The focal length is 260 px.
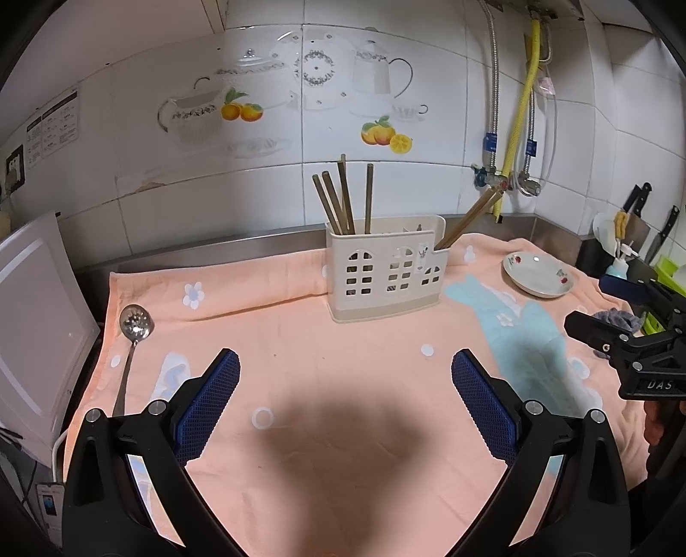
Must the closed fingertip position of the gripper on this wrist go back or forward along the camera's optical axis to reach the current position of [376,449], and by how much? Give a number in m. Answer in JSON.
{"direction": "forward", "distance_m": 0.094}

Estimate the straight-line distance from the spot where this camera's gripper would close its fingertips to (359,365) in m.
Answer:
0.214

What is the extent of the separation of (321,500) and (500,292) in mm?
482

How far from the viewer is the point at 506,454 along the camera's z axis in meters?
0.057

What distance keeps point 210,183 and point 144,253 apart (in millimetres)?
171

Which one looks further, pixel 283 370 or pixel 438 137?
pixel 438 137

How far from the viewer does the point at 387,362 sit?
0.332 m

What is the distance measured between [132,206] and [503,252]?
2.534ft

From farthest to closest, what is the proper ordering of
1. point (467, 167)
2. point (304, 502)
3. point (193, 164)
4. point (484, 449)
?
point (467, 167) > point (193, 164) > point (484, 449) > point (304, 502)

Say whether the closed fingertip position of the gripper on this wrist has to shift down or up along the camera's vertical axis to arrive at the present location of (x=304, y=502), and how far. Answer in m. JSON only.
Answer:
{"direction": "down", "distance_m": 0.170}

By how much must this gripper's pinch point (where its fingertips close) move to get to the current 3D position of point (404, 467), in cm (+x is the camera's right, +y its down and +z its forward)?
(5.8, 15.1, 7.4)

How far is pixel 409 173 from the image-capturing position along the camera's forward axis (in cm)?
45.6

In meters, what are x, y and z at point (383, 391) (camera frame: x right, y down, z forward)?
(0.046, 0.136, 0.291)

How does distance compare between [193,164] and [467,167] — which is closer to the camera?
[193,164]

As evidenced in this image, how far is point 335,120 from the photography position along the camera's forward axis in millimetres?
372

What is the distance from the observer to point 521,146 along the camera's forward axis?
46.4cm

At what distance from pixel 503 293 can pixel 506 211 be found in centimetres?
24.9

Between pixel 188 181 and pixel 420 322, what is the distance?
433 mm

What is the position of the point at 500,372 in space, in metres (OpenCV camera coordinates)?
(0.213, 0.132, 0.302)

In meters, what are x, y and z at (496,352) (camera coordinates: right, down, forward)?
(0.224, 0.112, 0.336)

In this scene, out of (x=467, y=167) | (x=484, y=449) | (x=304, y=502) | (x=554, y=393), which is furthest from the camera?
(x=467, y=167)

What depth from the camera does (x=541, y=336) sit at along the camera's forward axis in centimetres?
35.1

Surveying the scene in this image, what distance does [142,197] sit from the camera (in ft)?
1.064

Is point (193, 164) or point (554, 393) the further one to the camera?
point (193, 164)

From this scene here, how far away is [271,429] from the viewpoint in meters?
0.242

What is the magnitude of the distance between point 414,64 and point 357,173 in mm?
242

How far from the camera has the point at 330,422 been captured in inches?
10.00
